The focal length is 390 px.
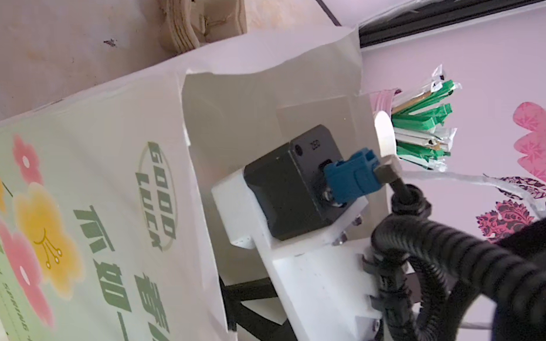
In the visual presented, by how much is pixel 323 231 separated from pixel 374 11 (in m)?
0.87

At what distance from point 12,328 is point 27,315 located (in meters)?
0.05

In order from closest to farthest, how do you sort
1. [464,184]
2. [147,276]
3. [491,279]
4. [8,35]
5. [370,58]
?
[491,279] → [147,276] → [8,35] → [464,184] → [370,58]

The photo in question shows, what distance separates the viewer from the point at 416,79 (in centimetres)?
89.2

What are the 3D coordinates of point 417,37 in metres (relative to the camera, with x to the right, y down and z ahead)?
(0.293, -0.261, 0.911)

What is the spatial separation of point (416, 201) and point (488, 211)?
27.89 inches

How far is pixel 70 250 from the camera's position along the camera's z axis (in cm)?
16.0

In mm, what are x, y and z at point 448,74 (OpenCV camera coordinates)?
(337, -174, 861)

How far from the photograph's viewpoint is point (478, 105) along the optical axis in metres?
0.82

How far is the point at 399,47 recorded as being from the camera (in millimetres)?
928

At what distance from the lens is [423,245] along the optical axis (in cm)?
12.2

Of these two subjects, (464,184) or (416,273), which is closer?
(416,273)

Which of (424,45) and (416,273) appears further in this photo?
(424,45)

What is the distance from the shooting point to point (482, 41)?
0.84m

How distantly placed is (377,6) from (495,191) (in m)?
0.42

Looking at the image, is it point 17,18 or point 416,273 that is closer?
point 416,273

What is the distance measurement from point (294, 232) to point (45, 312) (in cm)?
15.9

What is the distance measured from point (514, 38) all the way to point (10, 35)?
32.96 inches

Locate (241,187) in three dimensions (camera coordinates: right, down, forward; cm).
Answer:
(-1.3, 0.6, 15.0)

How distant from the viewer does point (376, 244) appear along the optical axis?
14.3cm

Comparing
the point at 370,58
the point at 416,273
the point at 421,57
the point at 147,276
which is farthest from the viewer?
the point at 370,58

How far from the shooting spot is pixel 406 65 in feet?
2.98

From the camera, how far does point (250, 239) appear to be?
0.16 meters
